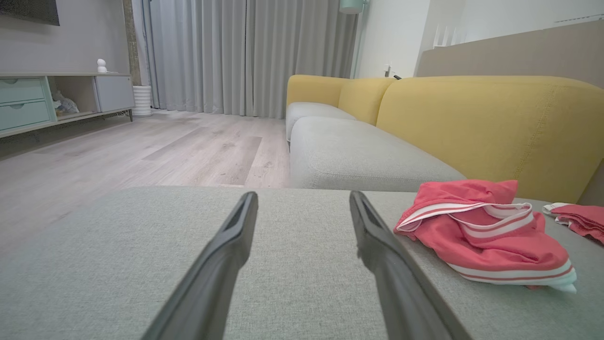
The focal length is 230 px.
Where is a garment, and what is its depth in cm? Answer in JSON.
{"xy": [481, 232], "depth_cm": 26.2}
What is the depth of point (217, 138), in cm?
218.3
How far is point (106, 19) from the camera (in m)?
2.401
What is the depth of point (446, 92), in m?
0.985
